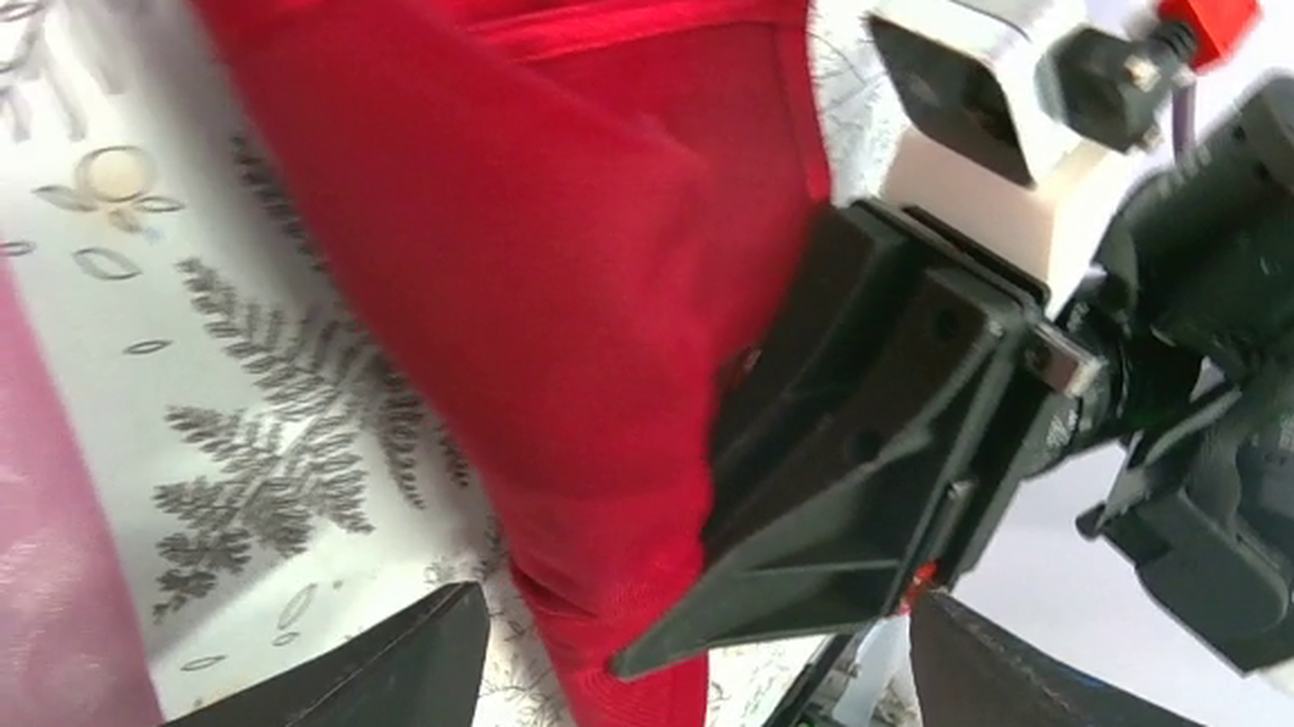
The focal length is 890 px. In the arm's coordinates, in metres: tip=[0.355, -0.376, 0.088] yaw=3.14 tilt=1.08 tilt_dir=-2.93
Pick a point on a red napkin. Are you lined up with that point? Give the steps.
Red napkin: at (552, 158)
Going straight down, the gripper lands at: (505, 528)
Offset right in the picture ≈ 0.003 m
Offset up in the picture ≈ 0.070 m
Picture right, in the arm's axes = (cos(yaw), sin(yaw)) = (cos(3.14), sin(3.14)) = (-1.000, 0.002)
Picture up, in the arm's axes = (-sin(yaw), cos(yaw)) = (-0.002, -1.000)
Move = offset right × picture right + offset up × picture up = 0.003 × (-1.000, 0.002) + 0.070 × (-0.002, -1.000) = (-0.003, -0.070) m
Target = tip + move = (0.355, -0.376) + (-0.003, -0.070) = (0.352, -0.446) m
Length of the move = √((-0.003)² + (-0.070)²) = 0.070 m
Lined up (within 0.02 m)? 0.070 ≥ 0.02, so no
